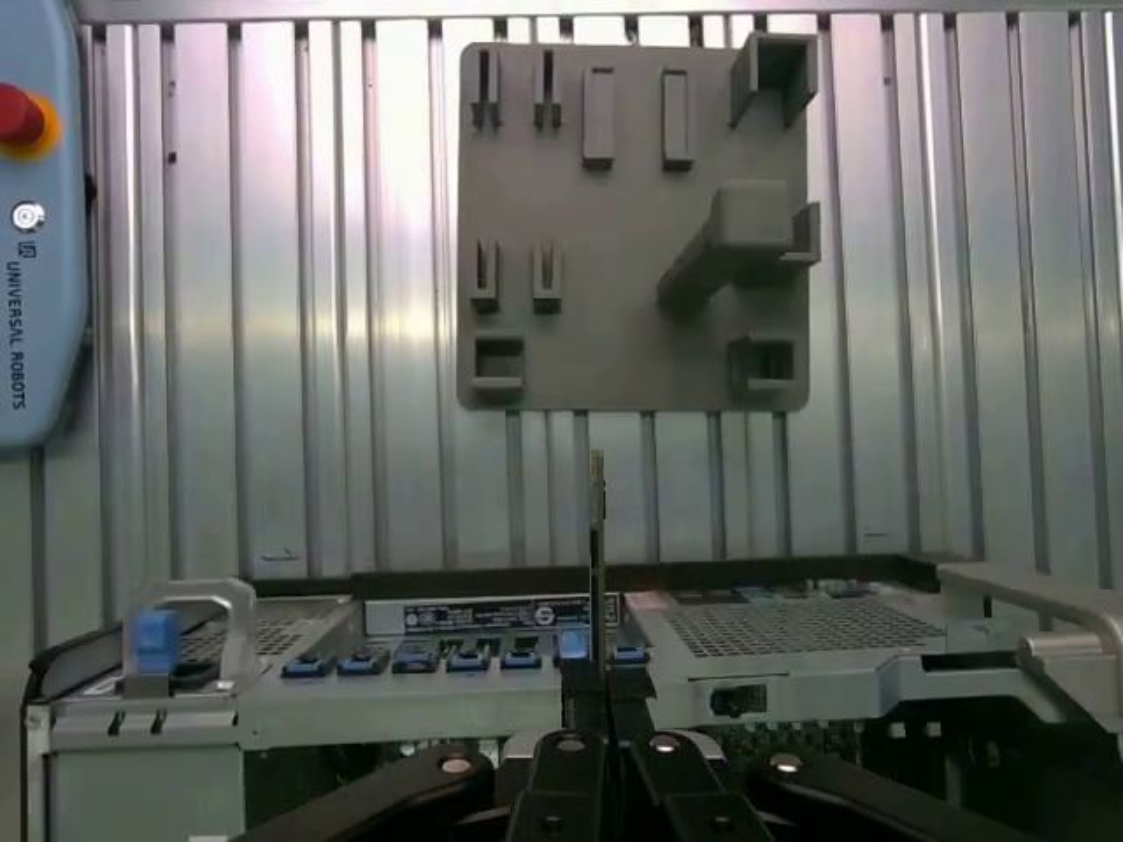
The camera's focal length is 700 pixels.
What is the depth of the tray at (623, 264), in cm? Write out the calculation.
Real size ≈ 21.7 cm
Opposite edges: (638, 46), (638, 409)
Size in the image = 409 - 46 = 363 px
Distance from the camera = focal length · real size / size in the image = 700 · 21.7 / 363 = 41.8 cm
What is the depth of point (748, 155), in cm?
41.3
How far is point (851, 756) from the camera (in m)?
0.392
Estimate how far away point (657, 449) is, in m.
0.413
